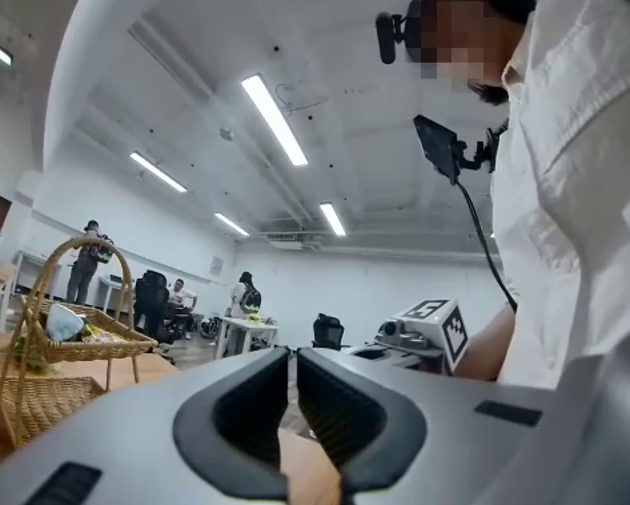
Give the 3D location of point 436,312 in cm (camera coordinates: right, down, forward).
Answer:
(14.8, 7.2, 22.5)

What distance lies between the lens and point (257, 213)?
17.927 feet

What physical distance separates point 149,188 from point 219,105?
10.310 ft

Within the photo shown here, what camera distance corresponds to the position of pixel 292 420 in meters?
1.74

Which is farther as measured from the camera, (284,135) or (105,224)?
(105,224)

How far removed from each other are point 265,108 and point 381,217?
4.13 metres

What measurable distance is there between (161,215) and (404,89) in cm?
551.1

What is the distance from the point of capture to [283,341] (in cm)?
489.9

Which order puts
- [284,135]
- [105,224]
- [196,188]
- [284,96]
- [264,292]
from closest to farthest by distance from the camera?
[284,135] < [284,96] < [105,224] < [196,188] < [264,292]

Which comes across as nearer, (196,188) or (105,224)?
(105,224)

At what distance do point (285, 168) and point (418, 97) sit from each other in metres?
2.57

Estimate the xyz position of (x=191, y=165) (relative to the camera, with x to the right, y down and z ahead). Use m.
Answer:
(-2.610, -1.882, 3.621)

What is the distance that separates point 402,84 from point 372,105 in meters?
0.50

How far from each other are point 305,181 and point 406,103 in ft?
7.96

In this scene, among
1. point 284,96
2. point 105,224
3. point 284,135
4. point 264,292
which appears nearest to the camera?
point 284,135

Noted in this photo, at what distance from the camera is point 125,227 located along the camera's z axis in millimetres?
3304

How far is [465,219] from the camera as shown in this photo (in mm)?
4548

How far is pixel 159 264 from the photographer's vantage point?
411.4 cm

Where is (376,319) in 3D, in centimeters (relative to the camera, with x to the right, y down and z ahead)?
(145.2, 155.2, 456.7)

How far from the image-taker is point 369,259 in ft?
17.00

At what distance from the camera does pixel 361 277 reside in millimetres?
5048

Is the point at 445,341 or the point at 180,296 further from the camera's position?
the point at 180,296

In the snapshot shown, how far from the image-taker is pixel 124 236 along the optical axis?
328.5cm
